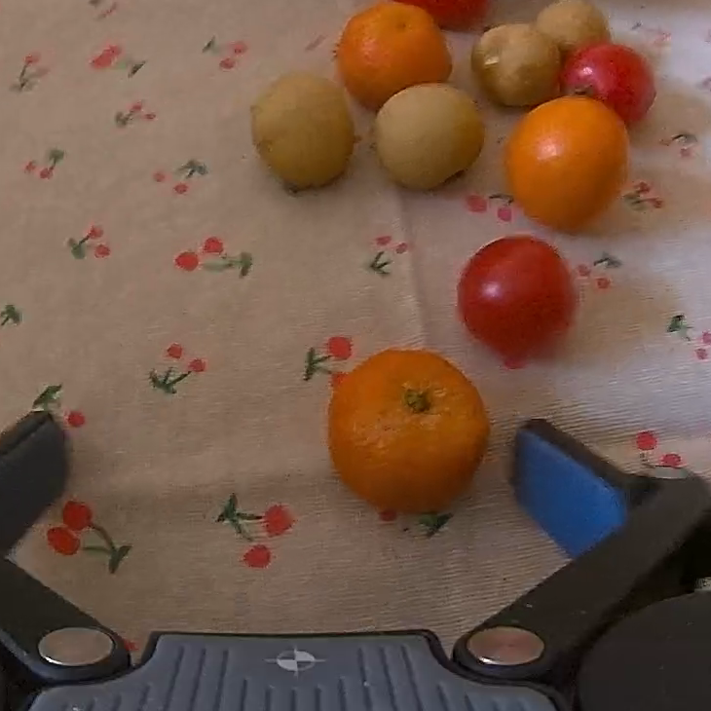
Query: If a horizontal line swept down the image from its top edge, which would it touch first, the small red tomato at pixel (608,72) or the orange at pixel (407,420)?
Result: The small red tomato.
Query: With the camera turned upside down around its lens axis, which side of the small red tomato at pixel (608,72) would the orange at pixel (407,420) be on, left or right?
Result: Right.
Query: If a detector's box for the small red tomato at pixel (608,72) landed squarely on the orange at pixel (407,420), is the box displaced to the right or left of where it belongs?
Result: Left.
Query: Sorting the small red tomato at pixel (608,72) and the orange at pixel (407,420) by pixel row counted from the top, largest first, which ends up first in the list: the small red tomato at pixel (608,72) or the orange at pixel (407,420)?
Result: The orange.
